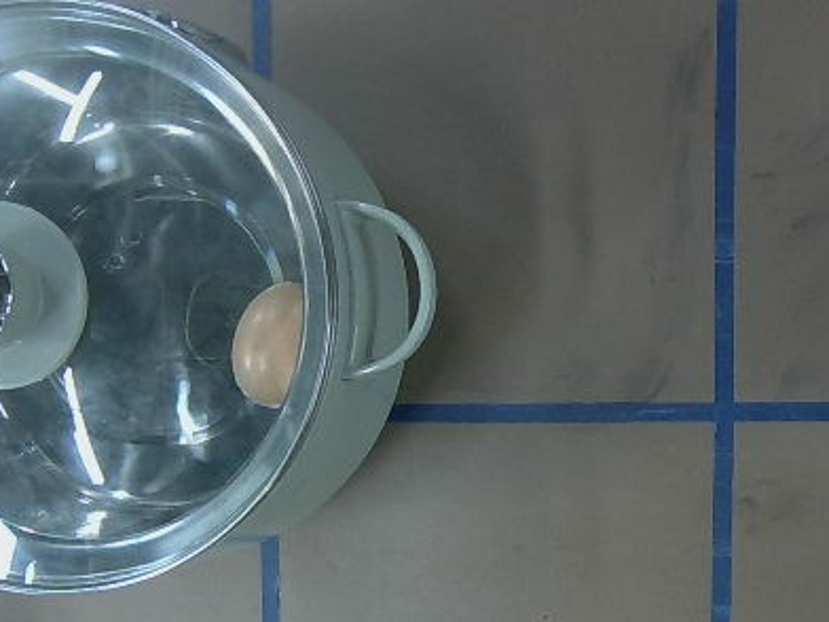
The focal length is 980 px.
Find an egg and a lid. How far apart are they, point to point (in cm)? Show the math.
Egg: pixel (267, 339), depth ~ 44.5 cm
Lid: pixel (79, 197), depth ~ 47.7 cm
Gap across the image ~ 12.4 cm
Depth gap = 47.7 - 44.5 = 3.2 cm
Total distance = sqrt(gap across the image**2 + depth gap**2) = sqrt(12.4**2 + 3.2**2) = 12.8 cm
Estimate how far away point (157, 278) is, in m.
0.484
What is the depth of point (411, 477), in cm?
52.4
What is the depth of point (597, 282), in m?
0.506
